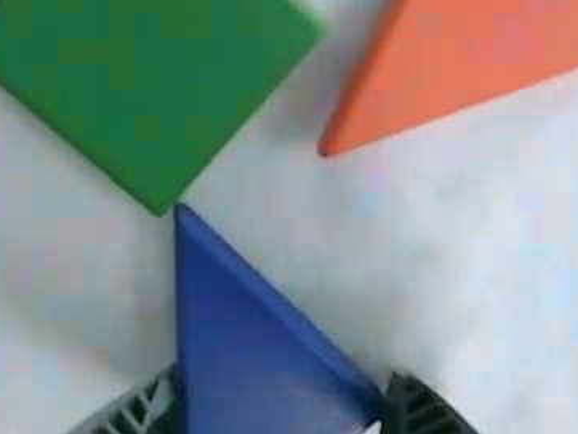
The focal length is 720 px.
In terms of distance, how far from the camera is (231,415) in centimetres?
11.1

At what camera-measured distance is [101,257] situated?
11.4 cm

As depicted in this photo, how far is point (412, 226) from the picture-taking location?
4.60 inches

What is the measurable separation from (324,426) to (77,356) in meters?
0.042

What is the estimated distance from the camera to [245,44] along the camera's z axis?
98 mm

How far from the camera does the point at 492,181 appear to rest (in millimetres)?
116

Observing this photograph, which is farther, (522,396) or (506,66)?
(522,396)

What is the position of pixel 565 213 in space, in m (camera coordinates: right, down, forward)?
(0.044, 0.000, 0.119)

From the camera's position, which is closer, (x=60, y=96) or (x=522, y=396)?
(x=60, y=96)

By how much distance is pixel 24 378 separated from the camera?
11.8 centimetres

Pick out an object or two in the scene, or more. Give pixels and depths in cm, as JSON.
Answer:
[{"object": "dark blue triangle", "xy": [244, 364], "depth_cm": 10.9}, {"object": "green square", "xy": [141, 37], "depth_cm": 9.7}]

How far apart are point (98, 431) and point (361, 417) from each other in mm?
40

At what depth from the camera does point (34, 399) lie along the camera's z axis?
119mm

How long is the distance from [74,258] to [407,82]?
2.25 inches

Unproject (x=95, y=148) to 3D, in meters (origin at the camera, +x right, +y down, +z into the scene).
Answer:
(-0.027, -0.010, 0.101)

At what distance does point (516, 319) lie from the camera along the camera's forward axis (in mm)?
123

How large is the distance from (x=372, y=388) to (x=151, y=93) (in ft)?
0.185

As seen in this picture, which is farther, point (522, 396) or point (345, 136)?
point (522, 396)
